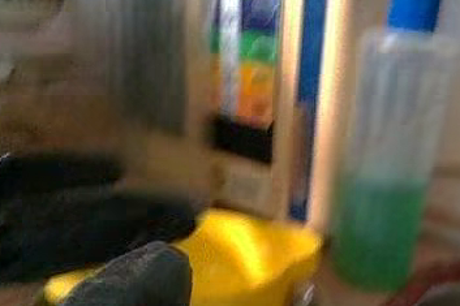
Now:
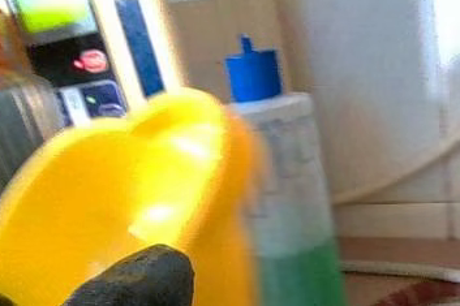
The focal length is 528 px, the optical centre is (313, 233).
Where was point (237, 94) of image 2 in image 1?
[395, 19]
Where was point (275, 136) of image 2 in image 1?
[419, 68]
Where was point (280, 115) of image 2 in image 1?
[429, 51]
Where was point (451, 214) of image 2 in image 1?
out of view
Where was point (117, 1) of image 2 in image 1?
out of view
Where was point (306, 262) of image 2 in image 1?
[399, 197]
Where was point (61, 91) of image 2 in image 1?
out of view
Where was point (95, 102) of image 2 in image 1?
out of view
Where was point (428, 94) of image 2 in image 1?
out of view
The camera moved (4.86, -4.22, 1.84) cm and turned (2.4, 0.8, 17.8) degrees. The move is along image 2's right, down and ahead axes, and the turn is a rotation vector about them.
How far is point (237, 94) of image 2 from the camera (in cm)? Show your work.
Match in image 1: (395, 19)
Lens distortion: small
Corrected for the turn = (395, 19) rotated by (-2.4, -0.8, -17.8) degrees = (322, 31)
Parallax in x = 322 - 237 = 85 px
Pixels from centre = 322 - 313 = 9 px
Depth = (focal length * move right - pixels from centre * move ahead) / parallax = (528 * 4.86 - 9 * 1.84) / 85 = (2566.08 - 16.56) / 85 = 2549.52 / 85 = 30.0 cm
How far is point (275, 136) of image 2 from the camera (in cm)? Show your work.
Match in image 1: (419, 68)
Lens distortion: small
Corrected for the turn = (419, 68) rotated by (-2.4, -0.8, -17.8) degrees = (359, 69)
Parallax in x = 359 - 275 = 84 px
Pixels from centre = 359 - 313 = 46 px
Depth = (focal length * move right - pixels from centre * move ahead) / parallax = (528 * 4.86 - 46 * 1.84) / 84 = (2566.08 - 84.64) / 84 = 2481.44 / 84 = 29.5 cm
